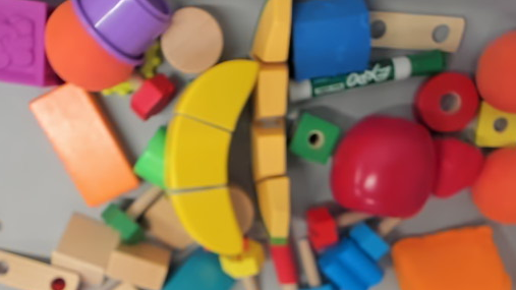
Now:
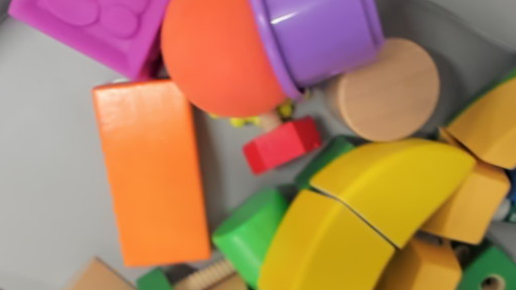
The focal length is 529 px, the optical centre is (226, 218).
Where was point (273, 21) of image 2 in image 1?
[95, 26]
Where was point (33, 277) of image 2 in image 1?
[40, 238]
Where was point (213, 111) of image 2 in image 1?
[93, 89]
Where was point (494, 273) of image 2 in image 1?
[313, 130]
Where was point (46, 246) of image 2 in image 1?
[41, 215]
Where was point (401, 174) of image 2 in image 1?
[211, 86]
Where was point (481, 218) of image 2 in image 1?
[279, 96]
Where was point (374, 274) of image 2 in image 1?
[222, 151]
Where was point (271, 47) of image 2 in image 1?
[101, 41]
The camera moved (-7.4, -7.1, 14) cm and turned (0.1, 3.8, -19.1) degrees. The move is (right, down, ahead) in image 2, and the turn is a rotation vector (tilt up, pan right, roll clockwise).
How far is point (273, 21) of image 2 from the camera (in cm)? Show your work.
Match in image 1: (95, 26)
Lens distortion: small
Corrected for the turn = (95, 26) rotated by (-0.1, -3.8, 19.1) degrees = (129, -14)
Shift in x = 129 - 273 = -144 px
Pixels from centre = 129 - 226 = -97 px
Depth = (focal length * move right - pixels from centre * move ahead) / shift = (529 * (-7.4) - (-97) * 14) / (-144) = (-3914.6 - (-1358)) / (-144) = -2556.6 / (-144) = 17.8 cm
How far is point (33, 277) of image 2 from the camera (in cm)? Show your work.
Match in image 1: (40, 238)
Lens distortion: small
Corrected for the turn = (40, 238) rotated by (-0.1, -3.8, 19.1) degrees = (4, 170)
Shift in y = 170 - 277 = -107 px
Pixels from centre = 170 - 218 = -48 px
Depth = (focal length * move down - pixels from centre * move ahead) / shift = (529 * (-7.1) - (-48) * 14) / (-107) = (-3755.9 - (-672)) / (-107) = -3083.9 / (-107) = 28.8 cm
